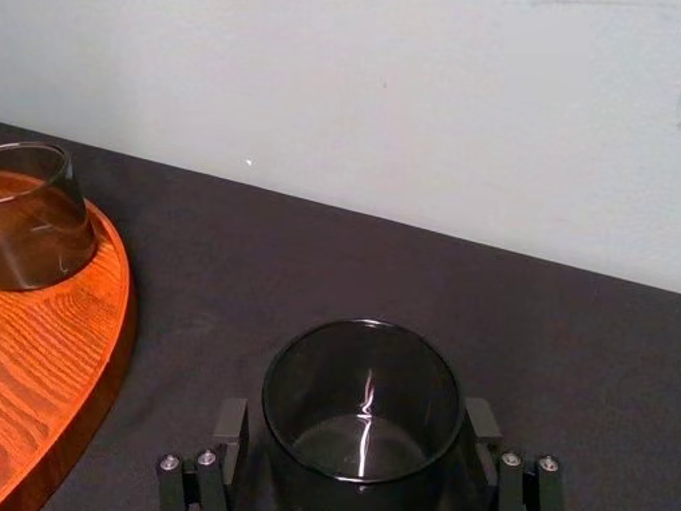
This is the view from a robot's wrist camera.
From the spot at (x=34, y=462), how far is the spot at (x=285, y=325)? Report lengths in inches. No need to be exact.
5 inches
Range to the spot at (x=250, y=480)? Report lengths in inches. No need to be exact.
8 inches
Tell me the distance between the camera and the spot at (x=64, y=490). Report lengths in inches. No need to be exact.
8 inches
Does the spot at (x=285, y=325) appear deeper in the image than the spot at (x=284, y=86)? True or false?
false
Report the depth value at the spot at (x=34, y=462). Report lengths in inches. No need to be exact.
8 inches
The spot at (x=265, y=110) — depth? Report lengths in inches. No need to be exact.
14 inches
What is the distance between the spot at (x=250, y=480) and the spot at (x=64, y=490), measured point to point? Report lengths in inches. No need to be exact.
3 inches
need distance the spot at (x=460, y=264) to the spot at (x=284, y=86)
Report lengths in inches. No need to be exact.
6 inches
